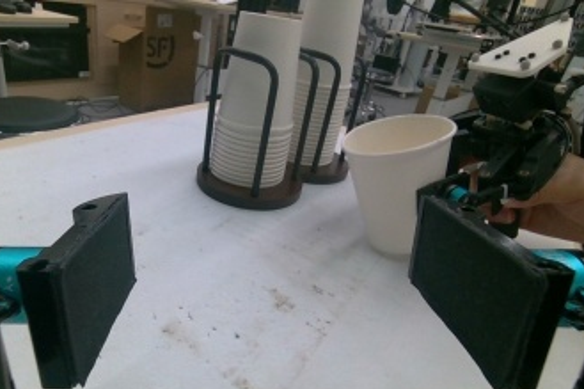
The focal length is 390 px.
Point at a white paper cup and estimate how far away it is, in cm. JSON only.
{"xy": [382, 174], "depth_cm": 27.9}
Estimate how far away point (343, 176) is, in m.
0.44
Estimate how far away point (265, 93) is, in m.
0.32
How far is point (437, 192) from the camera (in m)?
0.27
